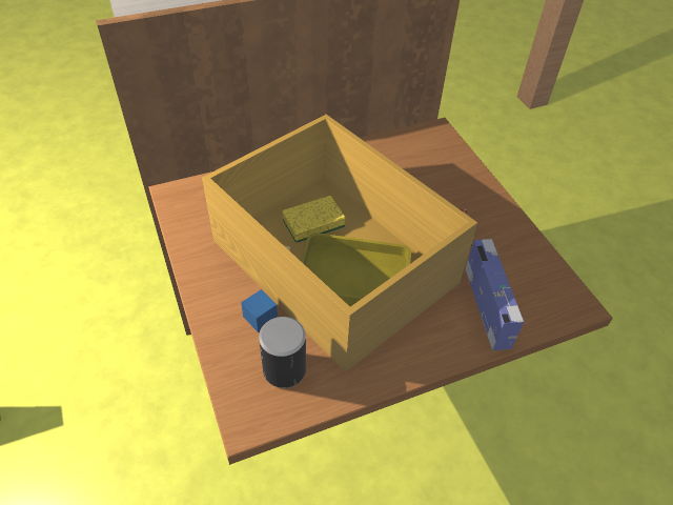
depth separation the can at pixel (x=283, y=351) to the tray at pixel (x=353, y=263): 0.26 m
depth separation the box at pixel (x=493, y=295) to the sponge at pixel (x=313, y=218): 0.18 m
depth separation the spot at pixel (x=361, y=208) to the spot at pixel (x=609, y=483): 0.29 m
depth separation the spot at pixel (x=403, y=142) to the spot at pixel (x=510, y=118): 1.17 m
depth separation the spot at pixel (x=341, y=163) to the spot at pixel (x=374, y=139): 0.19 m
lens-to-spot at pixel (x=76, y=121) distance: 2.52 m
